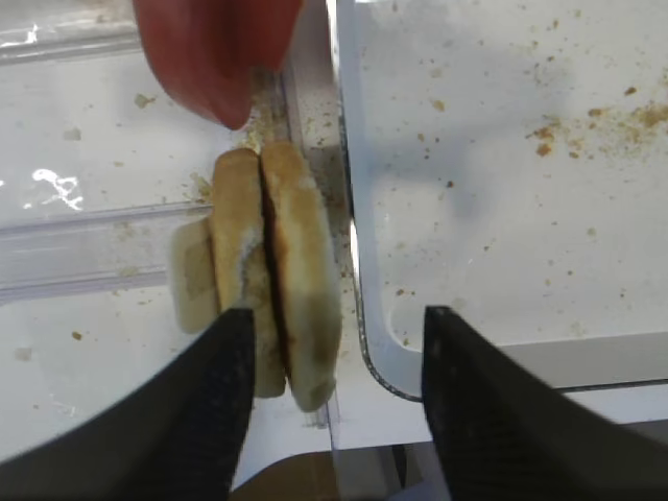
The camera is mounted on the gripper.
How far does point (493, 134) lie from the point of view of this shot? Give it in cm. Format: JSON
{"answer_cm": 21.3}
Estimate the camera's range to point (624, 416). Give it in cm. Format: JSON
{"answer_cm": 25.2}
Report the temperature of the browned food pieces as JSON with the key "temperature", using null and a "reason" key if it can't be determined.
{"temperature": null, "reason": "The photo does not show how warm or cold the food is."}
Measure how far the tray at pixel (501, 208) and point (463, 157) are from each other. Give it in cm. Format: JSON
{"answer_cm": 2.8}
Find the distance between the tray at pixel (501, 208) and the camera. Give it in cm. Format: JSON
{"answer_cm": 22.2}
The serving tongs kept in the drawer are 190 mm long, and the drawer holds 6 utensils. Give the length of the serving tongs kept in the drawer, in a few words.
190 mm
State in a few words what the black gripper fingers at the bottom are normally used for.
Grasping and holding objects
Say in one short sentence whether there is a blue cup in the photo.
No, there is no blue cup in the photo.
